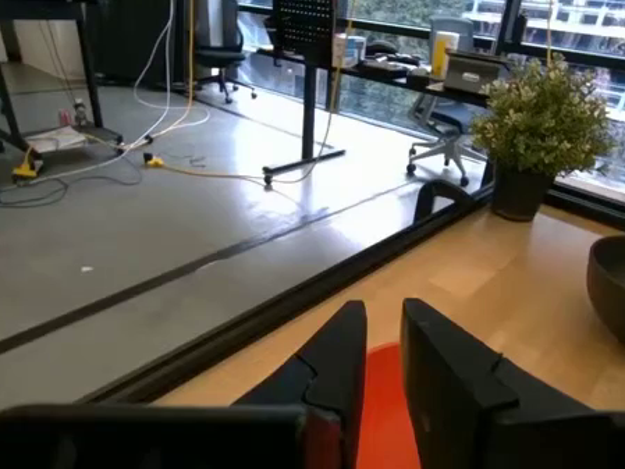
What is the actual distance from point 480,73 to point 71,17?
9.290ft

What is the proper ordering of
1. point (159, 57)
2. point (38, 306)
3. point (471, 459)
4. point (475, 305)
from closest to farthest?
point (471, 459) → point (475, 305) → point (38, 306) → point (159, 57)

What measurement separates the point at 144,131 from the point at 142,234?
1.80 metres

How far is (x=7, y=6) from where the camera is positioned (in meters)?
2.91

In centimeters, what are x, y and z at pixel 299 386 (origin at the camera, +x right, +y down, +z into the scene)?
(-0.2, 2.2, 6.4)

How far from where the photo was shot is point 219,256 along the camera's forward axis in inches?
89.17

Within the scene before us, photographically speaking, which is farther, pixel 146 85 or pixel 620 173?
pixel 146 85

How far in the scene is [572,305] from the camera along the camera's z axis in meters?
0.48

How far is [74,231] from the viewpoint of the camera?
7.865 feet

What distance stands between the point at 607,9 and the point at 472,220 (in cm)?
349.2

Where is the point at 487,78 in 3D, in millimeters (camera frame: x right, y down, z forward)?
(811, -720, 2032)

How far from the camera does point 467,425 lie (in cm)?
6.3

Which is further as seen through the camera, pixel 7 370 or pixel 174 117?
pixel 174 117

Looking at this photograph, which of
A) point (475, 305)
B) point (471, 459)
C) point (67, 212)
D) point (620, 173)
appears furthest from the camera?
point (620, 173)

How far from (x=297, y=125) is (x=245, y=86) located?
54.52 inches

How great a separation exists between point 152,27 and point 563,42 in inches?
154.53

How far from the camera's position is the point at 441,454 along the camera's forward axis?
75mm

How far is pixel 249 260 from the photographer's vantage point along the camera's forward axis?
88.37 inches

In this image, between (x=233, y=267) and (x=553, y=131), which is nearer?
(x=553, y=131)

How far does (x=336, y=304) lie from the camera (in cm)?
46.9

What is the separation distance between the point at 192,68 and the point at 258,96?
751 mm

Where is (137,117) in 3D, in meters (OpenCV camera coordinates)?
(-1.593, -1.065, 4.233)

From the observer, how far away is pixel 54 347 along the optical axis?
1.65 meters
